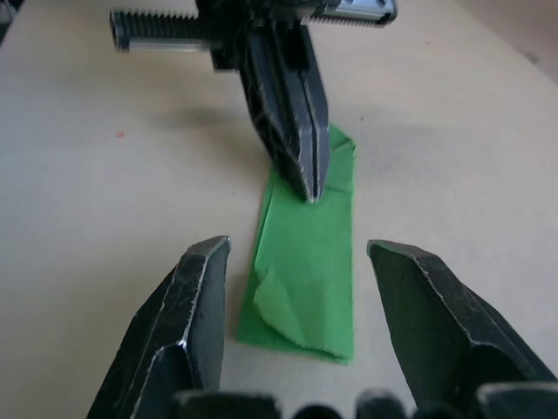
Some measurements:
For this image, determine the depth of the point at (x=60, y=202). Report lengths in inches. Round it. Digits only.

5

What distance separates the point at (x=344, y=271) from the camera? Report lengths in inches. Round it. Digits only.

5

What distance is the point at (x=62, y=195) from the camera at? Report lengths in inches. Round it. Digits only.

5

How far is the point at (x=139, y=167) from where the picture was taken? Report lengths in inches. Round it. Digits only.

6

how far away is the point at (x=168, y=46) from the camera in this shot
Report lengths in inches. Round it. Digits only.

6

Depth reading at the point at (x=268, y=123)? Report lengths in inches. Round it. Digits only.

6

